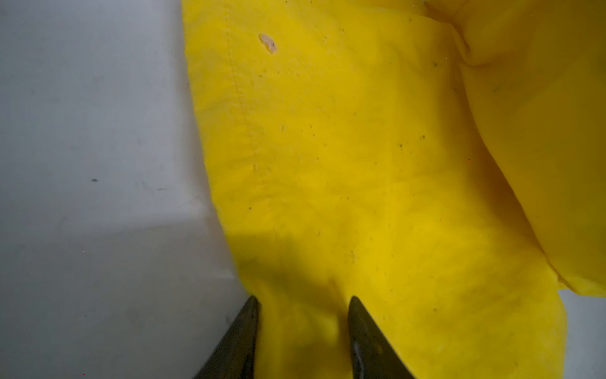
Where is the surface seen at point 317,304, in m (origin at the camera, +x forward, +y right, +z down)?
(0.090, 0.006, 0.047)

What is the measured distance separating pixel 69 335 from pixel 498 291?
196 millimetres

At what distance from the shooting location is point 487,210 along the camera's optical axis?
13.1 centimetres

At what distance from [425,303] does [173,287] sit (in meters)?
0.121

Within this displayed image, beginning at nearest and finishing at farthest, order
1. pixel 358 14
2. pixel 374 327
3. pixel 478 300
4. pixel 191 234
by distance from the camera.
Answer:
pixel 374 327 < pixel 191 234 < pixel 478 300 < pixel 358 14

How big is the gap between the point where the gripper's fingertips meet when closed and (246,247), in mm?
35

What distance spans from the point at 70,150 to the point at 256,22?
97mm

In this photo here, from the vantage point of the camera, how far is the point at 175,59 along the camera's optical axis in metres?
0.107

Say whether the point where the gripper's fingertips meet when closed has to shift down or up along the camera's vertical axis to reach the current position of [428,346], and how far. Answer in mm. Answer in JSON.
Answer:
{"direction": "down", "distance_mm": 25}

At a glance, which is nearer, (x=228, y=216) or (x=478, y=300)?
(x=228, y=216)

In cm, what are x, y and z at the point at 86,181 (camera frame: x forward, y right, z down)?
(8.5, -8.6, -0.1)

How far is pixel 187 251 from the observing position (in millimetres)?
93

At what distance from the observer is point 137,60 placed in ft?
0.333

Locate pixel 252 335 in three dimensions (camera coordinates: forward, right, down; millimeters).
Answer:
(82, -19, 54)

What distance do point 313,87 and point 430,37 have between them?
10.6cm

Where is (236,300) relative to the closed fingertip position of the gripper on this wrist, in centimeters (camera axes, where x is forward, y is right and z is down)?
(0.2, -2.9, -0.2)

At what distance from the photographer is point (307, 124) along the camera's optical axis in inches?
4.28

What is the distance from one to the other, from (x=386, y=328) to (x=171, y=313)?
9.8 cm

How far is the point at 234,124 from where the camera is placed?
3.72 inches

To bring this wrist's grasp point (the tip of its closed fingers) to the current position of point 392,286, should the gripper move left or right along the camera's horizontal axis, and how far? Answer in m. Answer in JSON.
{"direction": "right", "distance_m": 0.047}

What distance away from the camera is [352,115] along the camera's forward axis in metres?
0.120

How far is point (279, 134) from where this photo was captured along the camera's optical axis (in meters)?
0.102

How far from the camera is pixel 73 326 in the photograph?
7.5 centimetres

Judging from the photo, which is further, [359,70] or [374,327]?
[359,70]

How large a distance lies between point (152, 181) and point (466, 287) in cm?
16.6

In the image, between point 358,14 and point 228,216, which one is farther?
point 358,14

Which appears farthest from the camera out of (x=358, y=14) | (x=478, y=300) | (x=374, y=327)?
(x=358, y=14)
